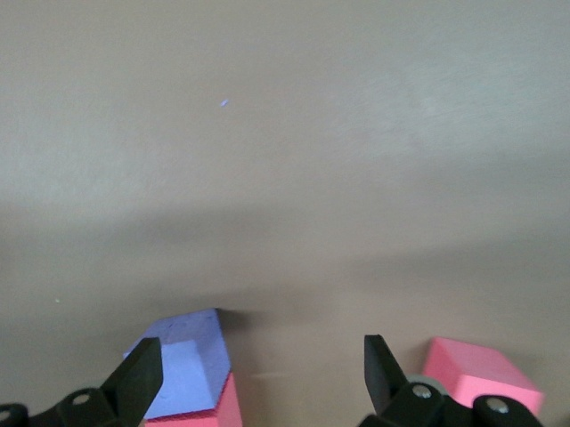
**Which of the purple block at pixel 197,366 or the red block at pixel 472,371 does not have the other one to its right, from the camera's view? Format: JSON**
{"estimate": "the red block"}

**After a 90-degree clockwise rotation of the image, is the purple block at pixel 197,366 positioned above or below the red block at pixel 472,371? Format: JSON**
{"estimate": "above"}

